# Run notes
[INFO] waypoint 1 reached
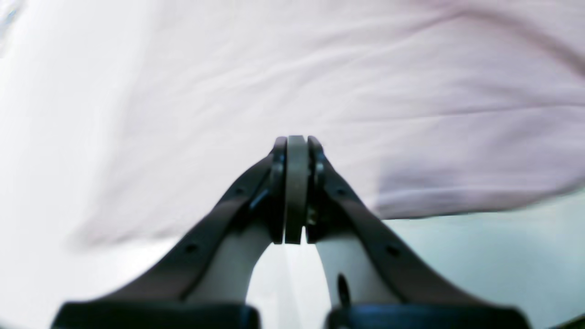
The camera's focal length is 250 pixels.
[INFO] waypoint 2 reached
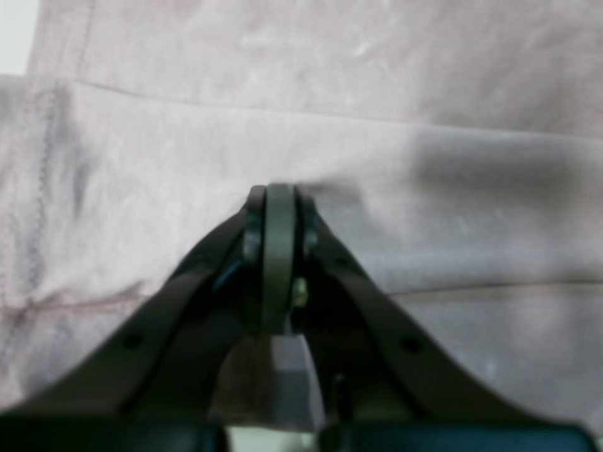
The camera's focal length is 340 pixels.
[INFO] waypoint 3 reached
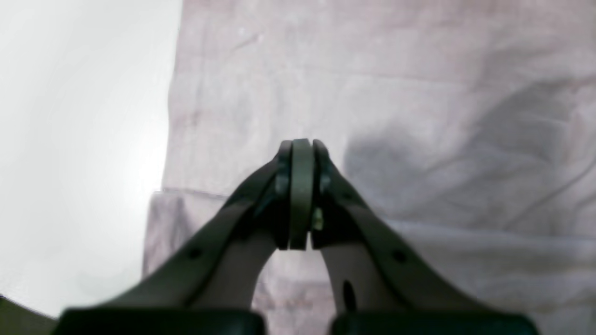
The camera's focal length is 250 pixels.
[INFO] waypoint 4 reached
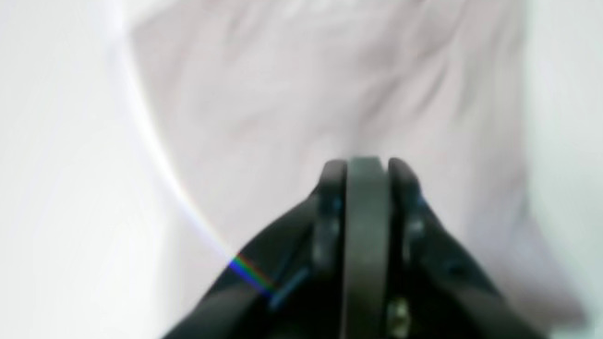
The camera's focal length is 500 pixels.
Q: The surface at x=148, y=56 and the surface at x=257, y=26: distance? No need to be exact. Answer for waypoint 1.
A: That's roughly 12 centimeters.
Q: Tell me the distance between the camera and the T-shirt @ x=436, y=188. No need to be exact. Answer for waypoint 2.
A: Estimated at 15 centimeters.
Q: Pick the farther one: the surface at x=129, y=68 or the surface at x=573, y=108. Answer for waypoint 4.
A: The surface at x=129, y=68, by depth.
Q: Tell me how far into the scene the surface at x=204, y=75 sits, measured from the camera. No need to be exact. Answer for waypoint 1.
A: Close to 24 centimeters.
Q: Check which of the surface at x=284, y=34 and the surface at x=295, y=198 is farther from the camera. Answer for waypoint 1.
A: The surface at x=284, y=34 lies farther out.
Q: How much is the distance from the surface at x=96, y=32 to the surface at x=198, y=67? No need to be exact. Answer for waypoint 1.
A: Best guess: 14 centimeters.
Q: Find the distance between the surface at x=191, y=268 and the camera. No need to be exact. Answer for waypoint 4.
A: I'd estimate 27 centimeters.
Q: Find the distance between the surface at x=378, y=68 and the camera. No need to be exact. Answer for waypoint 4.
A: That's 29 centimeters.
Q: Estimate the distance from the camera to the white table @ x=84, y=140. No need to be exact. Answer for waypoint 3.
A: The camera is 20 centimeters from the white table @ x=84, y=140.
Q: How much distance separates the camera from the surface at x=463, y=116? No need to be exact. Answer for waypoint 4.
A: 27 centimeters or so.
